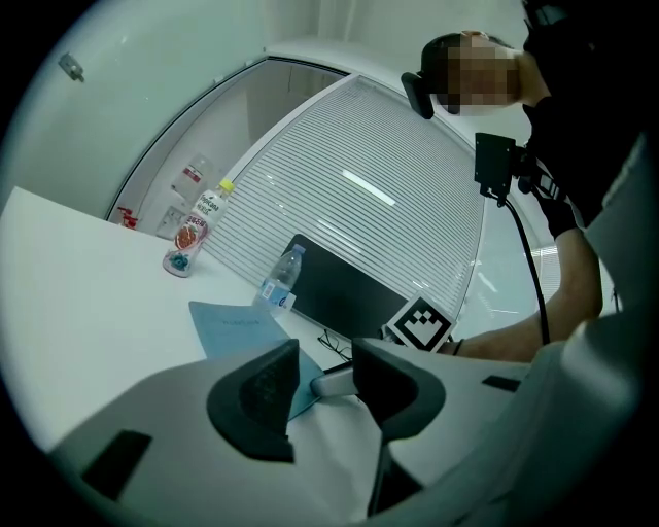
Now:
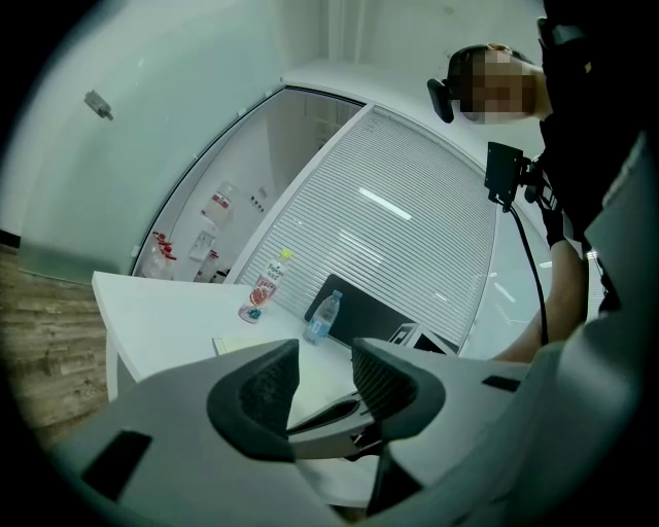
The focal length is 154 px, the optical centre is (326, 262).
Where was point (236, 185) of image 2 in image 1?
[210, 158]
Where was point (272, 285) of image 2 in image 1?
[202, 222]
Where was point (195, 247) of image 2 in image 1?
[163, 224]
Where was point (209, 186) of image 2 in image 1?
[180, 159]
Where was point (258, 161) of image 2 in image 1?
[236, 134]
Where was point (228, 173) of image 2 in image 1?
[201, 145]
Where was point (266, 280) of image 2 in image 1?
[194, 215]
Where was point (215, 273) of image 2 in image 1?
hidden
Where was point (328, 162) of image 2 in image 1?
[304, 121]
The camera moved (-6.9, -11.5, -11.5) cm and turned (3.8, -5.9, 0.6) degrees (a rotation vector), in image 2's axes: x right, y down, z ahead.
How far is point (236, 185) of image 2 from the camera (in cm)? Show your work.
Match in image 1: (210, 158)
Lens distortion: too large to triangulate
Depth by eye: about 165.5 cm
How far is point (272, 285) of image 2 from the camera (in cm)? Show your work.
Match in image 1: (202, 222)
Lens distortion: too large to triangulate
Depth by eye: about 38.5 cm
